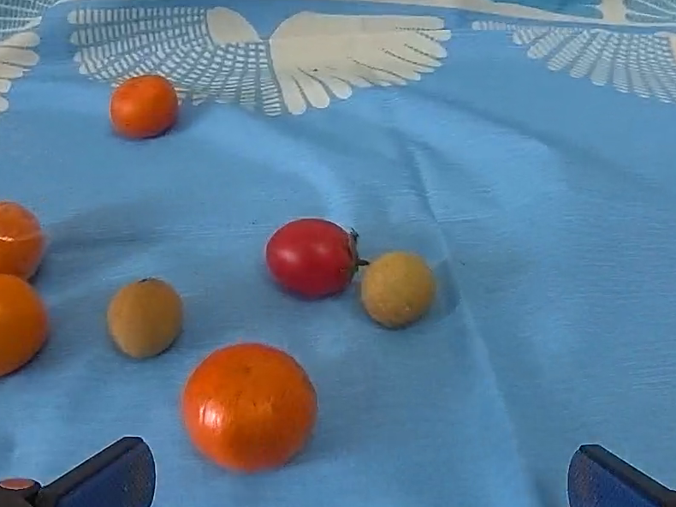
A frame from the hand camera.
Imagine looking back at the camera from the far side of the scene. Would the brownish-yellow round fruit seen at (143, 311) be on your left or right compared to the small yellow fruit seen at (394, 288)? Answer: Right.
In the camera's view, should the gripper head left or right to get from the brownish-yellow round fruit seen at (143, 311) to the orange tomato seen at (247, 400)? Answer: Right.
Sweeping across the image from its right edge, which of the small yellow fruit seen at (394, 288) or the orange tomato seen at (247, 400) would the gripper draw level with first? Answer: The small yellow fruit.
